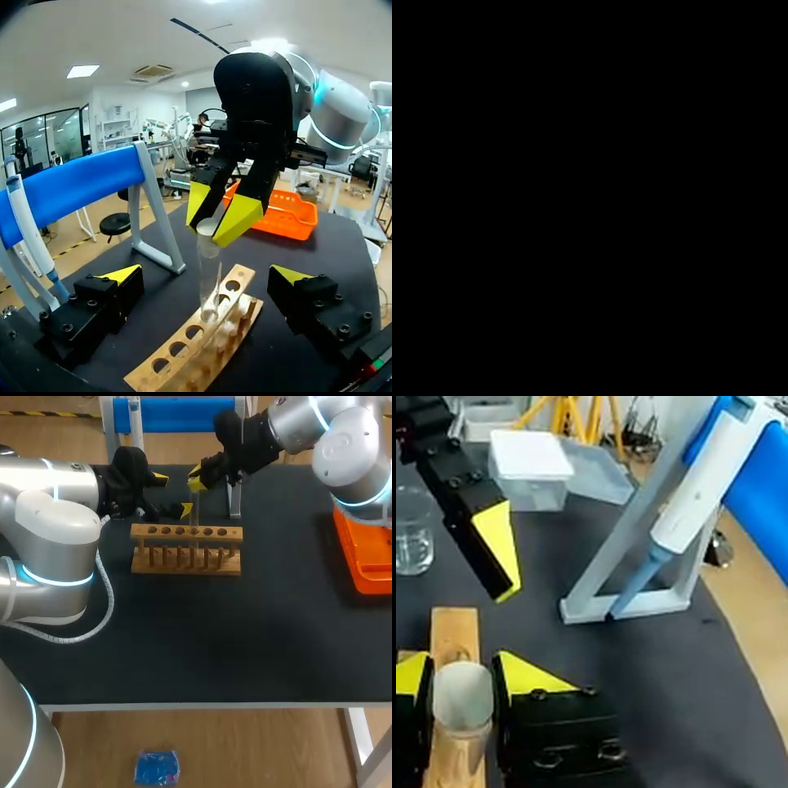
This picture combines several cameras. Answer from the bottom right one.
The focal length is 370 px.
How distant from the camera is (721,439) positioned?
21.4cm

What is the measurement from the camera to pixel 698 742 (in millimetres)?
350

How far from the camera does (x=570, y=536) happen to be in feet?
1.65

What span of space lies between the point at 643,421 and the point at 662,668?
2533mm

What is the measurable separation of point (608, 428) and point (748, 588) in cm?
144.7

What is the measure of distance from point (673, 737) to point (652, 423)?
2595 mm

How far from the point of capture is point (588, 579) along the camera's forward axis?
0.38m

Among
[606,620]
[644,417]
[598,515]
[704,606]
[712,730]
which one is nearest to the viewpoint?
[712,730]

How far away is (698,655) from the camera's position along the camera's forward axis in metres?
0.42

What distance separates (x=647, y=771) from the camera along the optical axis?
0.32 meters

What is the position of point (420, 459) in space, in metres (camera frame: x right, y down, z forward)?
(-0.077, -0.060, 0.149)

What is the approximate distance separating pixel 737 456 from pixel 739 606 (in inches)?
64.50

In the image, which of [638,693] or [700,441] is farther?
[638,693]

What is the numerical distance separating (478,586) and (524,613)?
6.1 centimetres

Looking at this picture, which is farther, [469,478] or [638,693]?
[638,693]

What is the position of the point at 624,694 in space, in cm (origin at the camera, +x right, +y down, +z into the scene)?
(3.7, 10.2, 36.8)

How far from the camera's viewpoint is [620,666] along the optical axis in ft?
1.28

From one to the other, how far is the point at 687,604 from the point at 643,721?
167mm

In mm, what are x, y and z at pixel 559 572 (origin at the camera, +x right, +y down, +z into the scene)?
(-39, -24, 456)

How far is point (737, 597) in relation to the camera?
1759mm

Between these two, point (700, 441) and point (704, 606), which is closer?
point (700, 441)

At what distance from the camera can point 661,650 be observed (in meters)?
0.42

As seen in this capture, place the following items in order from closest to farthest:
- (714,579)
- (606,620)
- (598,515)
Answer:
(606,620) → (598,515) → (714,579)
